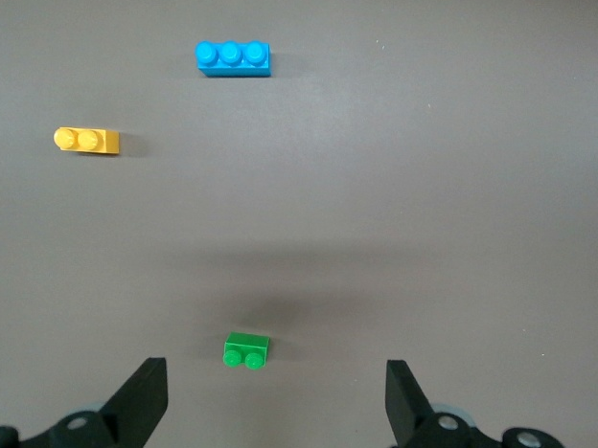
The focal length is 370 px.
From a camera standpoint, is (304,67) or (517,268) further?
(517,268)

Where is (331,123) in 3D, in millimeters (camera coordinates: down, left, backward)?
(-145, -46, -535)

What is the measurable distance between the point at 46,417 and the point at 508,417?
76.0cm

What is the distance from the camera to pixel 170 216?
1.824 feet

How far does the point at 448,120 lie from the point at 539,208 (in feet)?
0.63

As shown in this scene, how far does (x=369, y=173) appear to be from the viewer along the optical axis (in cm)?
54.5

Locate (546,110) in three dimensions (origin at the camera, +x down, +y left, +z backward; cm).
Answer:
(-16.4, -35.8, -53.0)

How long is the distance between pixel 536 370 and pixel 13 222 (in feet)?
2.78

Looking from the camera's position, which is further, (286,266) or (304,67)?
(286,266)

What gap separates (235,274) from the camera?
568mm

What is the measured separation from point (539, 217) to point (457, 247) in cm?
12.9

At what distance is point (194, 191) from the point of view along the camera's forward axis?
55.0 centimetres

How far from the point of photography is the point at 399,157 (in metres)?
0.54

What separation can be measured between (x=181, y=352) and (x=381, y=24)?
0.57 metres

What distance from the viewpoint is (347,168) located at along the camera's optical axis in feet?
1.78

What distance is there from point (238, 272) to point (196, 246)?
2.89 inches

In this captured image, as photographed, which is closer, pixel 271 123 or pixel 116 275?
pixel 271 123

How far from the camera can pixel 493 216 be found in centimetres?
55.3

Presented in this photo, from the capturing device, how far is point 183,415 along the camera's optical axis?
604 millimetres

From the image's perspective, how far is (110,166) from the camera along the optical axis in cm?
54.6

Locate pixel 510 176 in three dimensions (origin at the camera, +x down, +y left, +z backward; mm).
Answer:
(-70, -312, -544)
